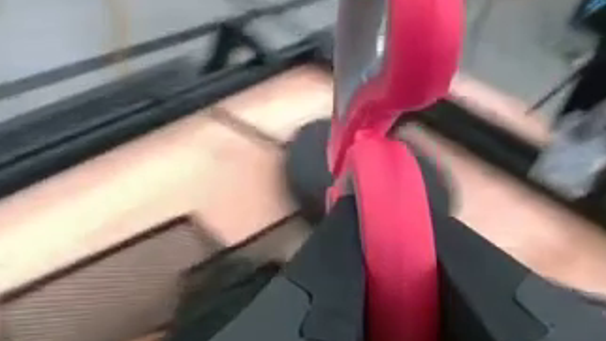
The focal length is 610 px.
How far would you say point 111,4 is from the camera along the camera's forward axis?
104.50 inches

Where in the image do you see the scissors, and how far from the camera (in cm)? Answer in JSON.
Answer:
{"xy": [386, 172], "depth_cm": 8.8}

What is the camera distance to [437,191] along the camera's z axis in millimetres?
527

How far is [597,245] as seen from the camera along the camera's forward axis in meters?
0.571

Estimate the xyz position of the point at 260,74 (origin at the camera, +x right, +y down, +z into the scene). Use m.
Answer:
(-0.044, -0.101, 0.632)

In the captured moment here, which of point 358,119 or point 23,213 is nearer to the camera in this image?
point 358,119

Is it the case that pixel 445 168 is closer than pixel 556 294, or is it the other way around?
pixel 556 294

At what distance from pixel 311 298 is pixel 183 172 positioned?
1.444 feet

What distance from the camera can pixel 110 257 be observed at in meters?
0.289

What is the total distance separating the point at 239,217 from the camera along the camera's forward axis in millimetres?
475

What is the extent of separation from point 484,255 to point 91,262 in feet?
0.774

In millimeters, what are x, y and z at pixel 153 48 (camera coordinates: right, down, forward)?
(-607, -500, 2462)

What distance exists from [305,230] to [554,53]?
10.538 feet

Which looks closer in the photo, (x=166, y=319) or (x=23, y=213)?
(x=166, y=319)

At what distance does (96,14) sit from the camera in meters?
2.543

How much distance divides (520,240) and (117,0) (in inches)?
98.48

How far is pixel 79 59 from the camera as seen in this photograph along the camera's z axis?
7.397 feet

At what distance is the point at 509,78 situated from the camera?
2860mm
